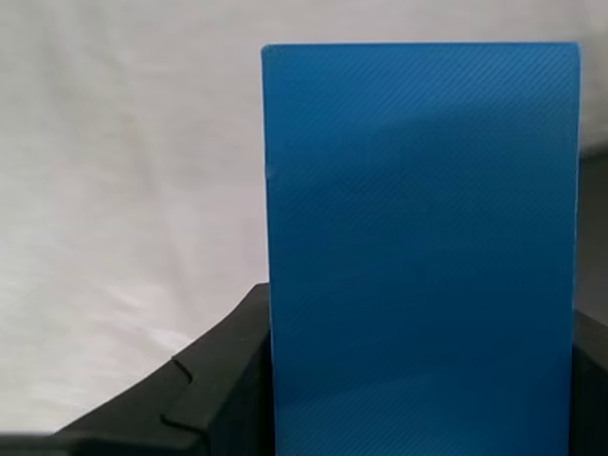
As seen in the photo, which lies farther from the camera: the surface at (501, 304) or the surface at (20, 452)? the surface at (501, 304)
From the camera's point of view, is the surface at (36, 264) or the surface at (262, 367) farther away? the surface at (36, 264)
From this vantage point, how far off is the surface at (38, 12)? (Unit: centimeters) 21.8 cm
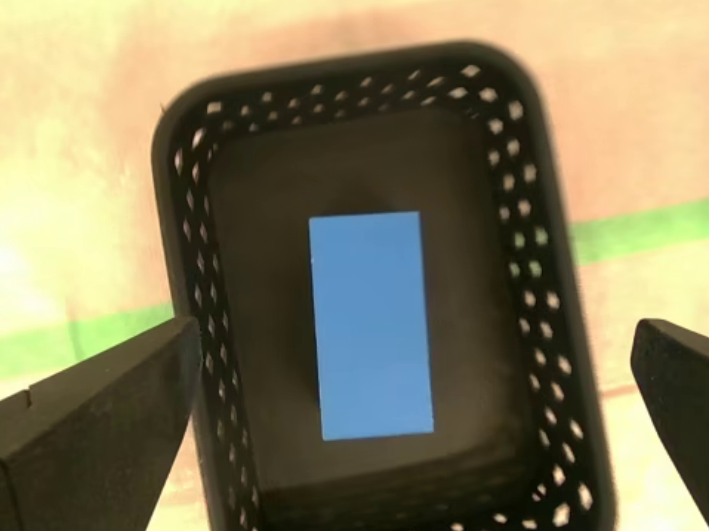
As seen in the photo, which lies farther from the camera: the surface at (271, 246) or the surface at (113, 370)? the surface at (271, 246)
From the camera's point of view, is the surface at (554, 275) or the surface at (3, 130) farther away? the surface at (3, 130)
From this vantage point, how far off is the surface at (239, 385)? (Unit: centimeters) 24.4 cm
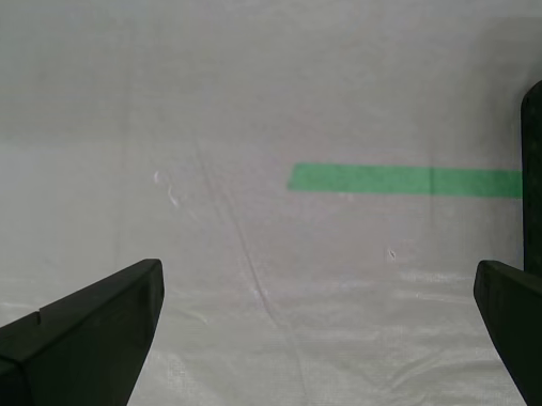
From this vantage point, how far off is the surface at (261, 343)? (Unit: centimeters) 26.2 cm
